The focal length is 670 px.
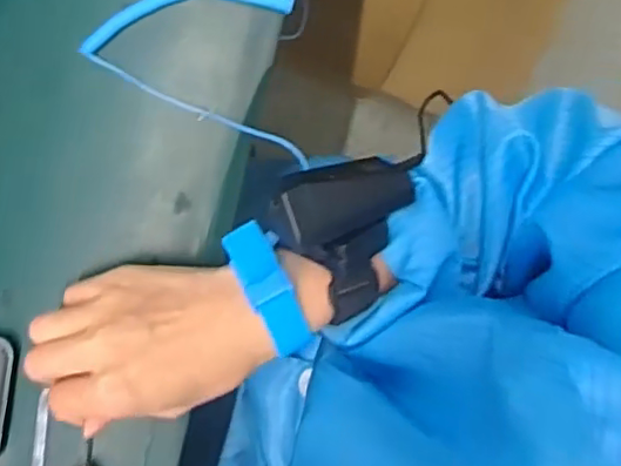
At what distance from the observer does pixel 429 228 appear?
1.123 ft

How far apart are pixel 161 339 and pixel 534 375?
17.9 centimetres

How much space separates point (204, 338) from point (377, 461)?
101mm

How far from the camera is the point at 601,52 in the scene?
1118 millimetres

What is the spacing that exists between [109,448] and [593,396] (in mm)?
286

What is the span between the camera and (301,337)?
1.173 ft

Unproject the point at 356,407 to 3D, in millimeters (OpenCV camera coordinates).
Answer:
(18, 77, 339)

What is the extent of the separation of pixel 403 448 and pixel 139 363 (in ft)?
0.420

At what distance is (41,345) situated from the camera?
353 millimetres

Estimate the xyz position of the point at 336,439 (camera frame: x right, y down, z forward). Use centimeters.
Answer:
(0.8, 9.0, 33.8)

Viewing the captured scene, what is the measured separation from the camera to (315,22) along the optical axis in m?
0.984

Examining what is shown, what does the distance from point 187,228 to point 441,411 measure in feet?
0.558

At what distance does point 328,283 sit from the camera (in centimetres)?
35.1

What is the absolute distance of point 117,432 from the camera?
0.412m

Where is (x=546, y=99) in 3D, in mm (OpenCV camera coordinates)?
(124, -75, 371)

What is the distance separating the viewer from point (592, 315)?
0.959ft

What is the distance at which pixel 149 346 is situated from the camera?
0.342 metres
